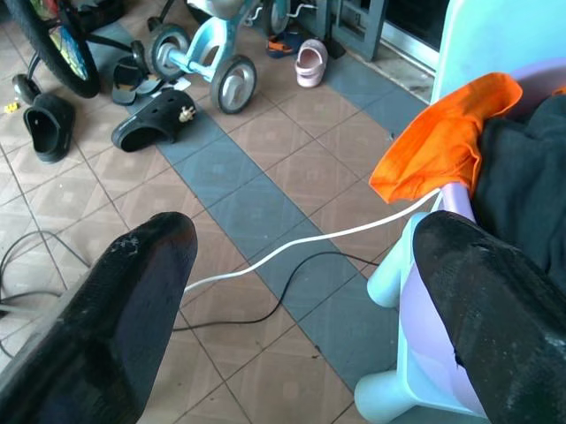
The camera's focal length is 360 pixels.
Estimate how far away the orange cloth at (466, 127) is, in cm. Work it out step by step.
True span ≈ 12.3 cm
Edges: (404, 200), (510, 76)
Apparent span = √((510 - 404)² + (200 - 76)²) = 163 px
Distance = focal length × true span / apparent span = 360 × 12.3 / 163 = 27.2 cm
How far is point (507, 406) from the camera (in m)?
0.066
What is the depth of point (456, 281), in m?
0.080
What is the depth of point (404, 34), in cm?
116.1
